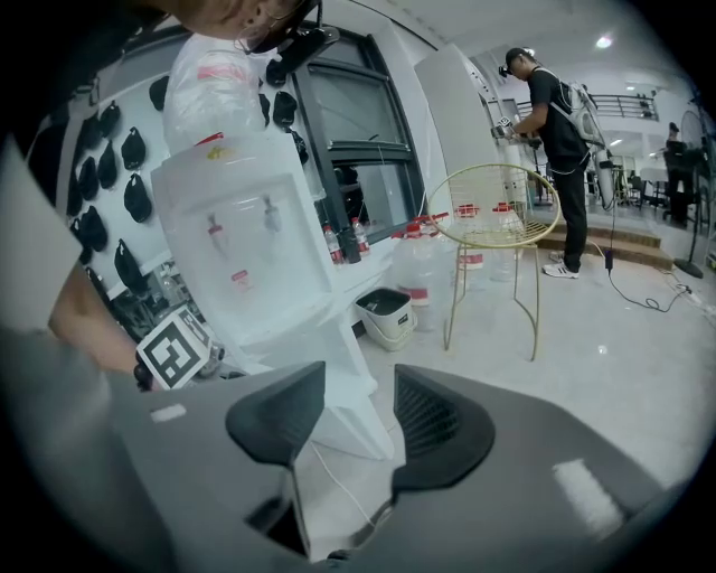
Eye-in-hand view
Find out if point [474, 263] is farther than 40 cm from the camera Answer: Yes
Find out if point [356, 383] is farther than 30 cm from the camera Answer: Yes
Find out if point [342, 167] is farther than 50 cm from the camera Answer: Yes
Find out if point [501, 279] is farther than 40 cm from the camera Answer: Yes
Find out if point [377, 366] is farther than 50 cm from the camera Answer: Yes
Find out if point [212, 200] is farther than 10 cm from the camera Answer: Yes
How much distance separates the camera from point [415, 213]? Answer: 155.0 cm
